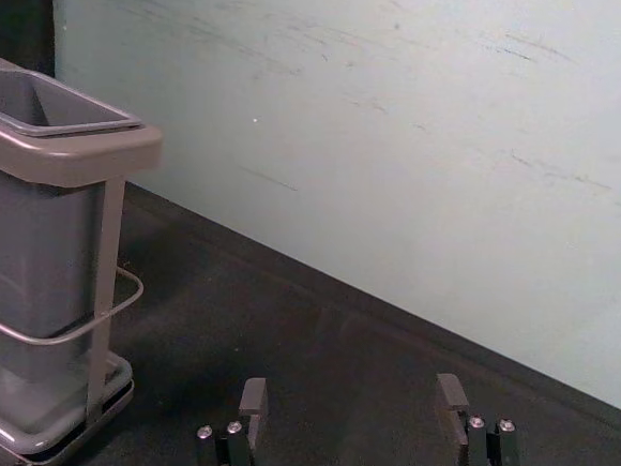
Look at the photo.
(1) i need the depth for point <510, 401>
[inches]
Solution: 13.6 in.
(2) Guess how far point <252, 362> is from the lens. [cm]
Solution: 30.5 cm.
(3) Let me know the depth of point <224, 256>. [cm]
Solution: 40.5 cm.
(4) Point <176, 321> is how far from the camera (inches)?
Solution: 12.5 in.
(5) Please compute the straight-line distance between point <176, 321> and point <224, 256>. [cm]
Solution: 10.0 cm.
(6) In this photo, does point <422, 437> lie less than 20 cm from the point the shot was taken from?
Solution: No.
